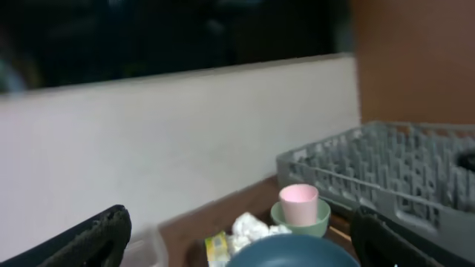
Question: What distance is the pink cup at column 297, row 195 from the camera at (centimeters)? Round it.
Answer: 51 cm

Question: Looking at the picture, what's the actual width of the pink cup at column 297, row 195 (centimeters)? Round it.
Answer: 7 cm

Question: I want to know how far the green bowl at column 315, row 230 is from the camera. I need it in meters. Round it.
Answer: 0.45 m

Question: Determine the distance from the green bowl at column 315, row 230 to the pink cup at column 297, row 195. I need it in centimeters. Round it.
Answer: 8 cm

